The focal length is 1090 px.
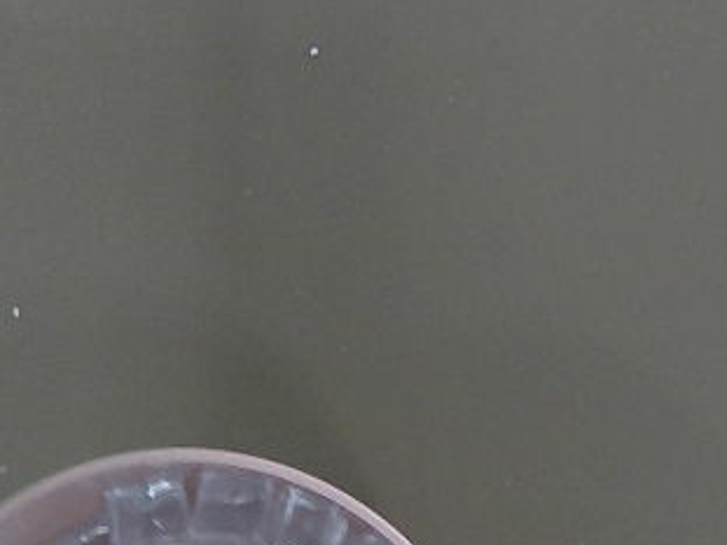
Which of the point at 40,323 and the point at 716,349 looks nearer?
the point at 716,349

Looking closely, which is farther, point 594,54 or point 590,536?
point 594,54

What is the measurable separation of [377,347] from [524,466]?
0.075 meters

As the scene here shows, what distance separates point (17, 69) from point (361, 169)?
0.497 feet

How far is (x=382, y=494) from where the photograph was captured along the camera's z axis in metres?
0.423

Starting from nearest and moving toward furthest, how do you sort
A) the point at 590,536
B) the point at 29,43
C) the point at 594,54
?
the point at 590,536 < the point at 594,54 < the point at 29,43

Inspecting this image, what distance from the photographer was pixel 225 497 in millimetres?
350

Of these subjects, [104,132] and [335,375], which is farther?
[104,132]

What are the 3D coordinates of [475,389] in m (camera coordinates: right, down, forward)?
(0.044, 0.046, 0.426)

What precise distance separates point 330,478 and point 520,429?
0.253 ft

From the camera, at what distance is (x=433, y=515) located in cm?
41.8

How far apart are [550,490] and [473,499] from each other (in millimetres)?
30

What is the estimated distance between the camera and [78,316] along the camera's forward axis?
45.2cm

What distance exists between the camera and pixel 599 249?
1.403 ft

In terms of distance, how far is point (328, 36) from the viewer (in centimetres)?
45.9

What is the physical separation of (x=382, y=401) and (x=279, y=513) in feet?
0.301

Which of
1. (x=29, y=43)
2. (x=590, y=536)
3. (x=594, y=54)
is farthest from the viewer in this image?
(x=29, y=43)

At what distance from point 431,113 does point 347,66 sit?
4.0 centimetres

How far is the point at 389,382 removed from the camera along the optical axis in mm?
432

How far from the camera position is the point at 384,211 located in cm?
44.4

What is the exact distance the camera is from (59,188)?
46.5 centimetres

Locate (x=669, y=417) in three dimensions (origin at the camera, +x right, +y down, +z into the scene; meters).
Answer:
(0.119, 0.056, 0.413)

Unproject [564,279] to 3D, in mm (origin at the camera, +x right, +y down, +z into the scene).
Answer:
(80, 3, 428)
